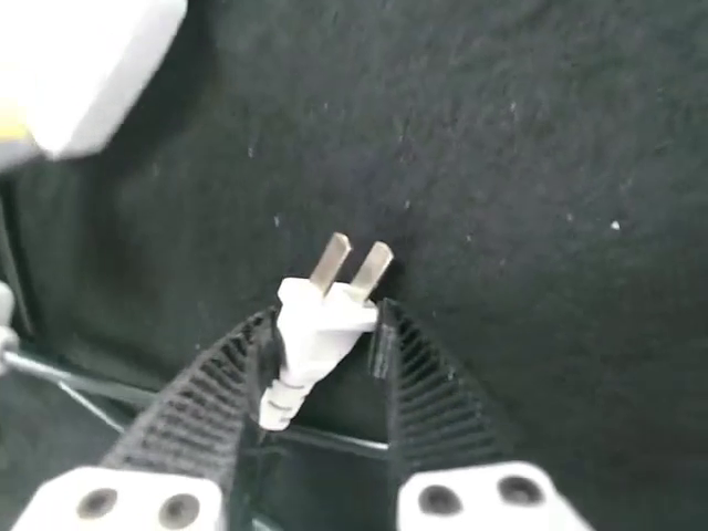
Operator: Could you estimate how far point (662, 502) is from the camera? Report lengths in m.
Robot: The depth is 0.118 m.
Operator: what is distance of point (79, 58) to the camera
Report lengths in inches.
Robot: I'd estimate 4.3 in.
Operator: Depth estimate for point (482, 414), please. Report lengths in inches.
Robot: I'd estimate 3.6 in.
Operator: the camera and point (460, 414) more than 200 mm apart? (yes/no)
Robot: No.
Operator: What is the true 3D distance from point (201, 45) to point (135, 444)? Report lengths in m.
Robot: It comes to 0.091 m.
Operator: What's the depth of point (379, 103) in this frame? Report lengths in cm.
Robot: Roughly 11.7 cm.
